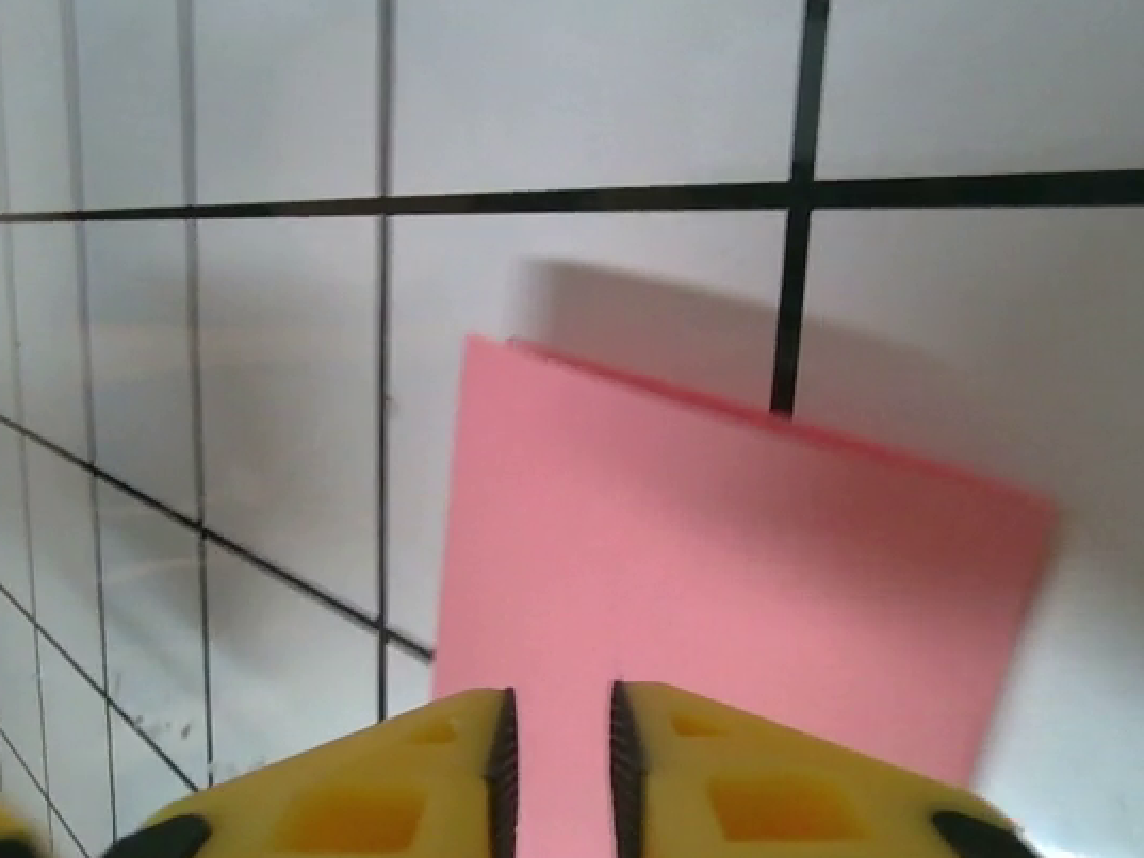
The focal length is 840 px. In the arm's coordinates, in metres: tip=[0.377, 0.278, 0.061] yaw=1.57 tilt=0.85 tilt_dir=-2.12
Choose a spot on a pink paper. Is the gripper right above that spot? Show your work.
Pink paper: pixel (829, 584)
Going straight down, the gripper lands at: (783, 627)
Error right in the image: about 0.007 m
Error up in the image: about 0.007 m
Image right, in the arm's axes = (cos(yaw), sin(yaw)) = (cos(1.57), sin(1.57)) = (0.001, 1.000)
Image up, in the arm's axes = (-sin(yaw), cos(yaw)) = (-1.000, 0.001)
Move = error right * image right + error up * image up = 0.007 * (0.001, 1.000) + 0.007 * (-1.000, 0.001) = (-0.007, 0.007) m
Target = tip + move = (0.377, 0.278) + (-0.007, 0.007) = (0.370, 0.285) m
Length of the move = sqrt((-0.007)^2 + 0.007^2) = 0.010 m
Lined up (within 0.02 m)? 0.010 < 0.02, so yes
